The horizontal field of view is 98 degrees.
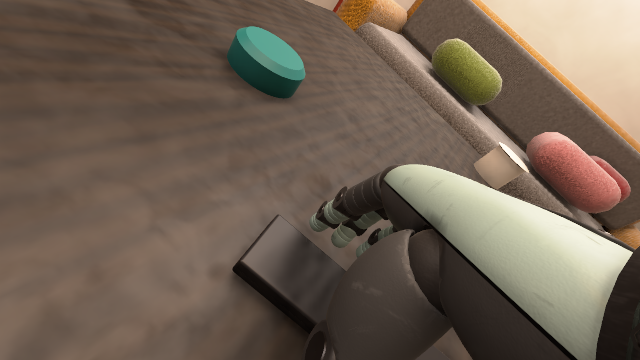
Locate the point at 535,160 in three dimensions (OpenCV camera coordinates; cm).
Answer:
(118.4, -10.7, 153.6)

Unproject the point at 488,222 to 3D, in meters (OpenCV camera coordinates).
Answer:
(0.038, 0.009, 0.062)

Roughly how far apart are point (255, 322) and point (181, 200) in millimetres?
88

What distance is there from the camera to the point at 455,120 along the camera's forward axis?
153.0 centimetres

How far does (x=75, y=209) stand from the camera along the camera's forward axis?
0.465 feet

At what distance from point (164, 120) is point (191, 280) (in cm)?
12.5

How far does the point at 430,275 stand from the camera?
6.9 centimetres

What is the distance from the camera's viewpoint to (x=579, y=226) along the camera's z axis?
6.1cm

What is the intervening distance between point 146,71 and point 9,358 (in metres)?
0.206

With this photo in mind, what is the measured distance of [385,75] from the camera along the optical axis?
2.501 ft

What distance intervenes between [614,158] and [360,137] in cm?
231.4

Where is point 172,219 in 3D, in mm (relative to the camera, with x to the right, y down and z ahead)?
(-89, 24, 168)

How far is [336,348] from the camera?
8.1cm

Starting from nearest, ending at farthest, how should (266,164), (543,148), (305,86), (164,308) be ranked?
(164,308), (266,164), (305,86), (543,148)

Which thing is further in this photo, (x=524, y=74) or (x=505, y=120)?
(x=505, y=120)

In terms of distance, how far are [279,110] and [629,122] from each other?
2806 millimetres

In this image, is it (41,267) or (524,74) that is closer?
(41,267)

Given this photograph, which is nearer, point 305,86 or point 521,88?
point 305,86

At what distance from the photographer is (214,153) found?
0.221 m

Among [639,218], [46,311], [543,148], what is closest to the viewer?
[46,311]

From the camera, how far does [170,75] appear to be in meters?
0.248

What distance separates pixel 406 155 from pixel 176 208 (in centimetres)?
38.2

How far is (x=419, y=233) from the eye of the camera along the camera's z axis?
7.9 cm
